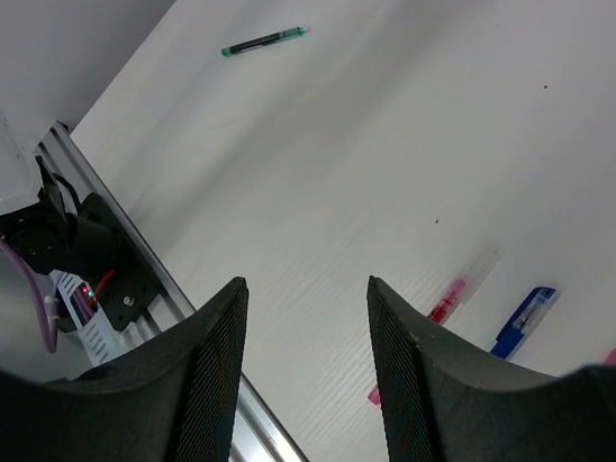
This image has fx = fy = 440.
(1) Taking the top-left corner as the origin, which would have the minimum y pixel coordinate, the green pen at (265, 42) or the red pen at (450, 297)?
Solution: The green pen.
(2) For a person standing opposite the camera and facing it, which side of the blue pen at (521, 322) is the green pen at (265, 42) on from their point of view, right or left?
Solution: Right.
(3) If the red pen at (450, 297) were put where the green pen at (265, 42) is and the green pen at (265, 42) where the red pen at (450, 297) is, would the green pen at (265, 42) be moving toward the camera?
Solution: Yes.
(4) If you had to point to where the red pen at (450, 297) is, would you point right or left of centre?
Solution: Right.
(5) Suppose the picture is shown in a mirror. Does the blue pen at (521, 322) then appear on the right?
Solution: No.
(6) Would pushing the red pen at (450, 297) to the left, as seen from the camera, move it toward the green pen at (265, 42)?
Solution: Yes.
